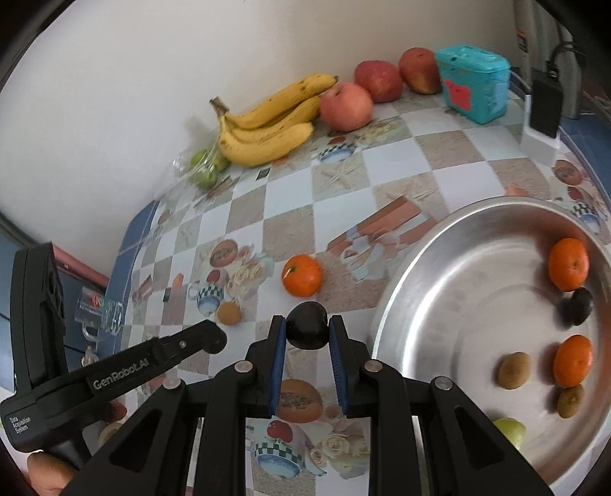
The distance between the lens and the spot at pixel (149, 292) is 0.366 meters.
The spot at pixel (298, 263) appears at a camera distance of 0.196 meters.
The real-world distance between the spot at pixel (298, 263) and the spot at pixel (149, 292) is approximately 0.337 meters.
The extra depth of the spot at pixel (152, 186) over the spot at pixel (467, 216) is 0.411 meters.
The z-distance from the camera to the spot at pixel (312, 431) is 0.154 meters.
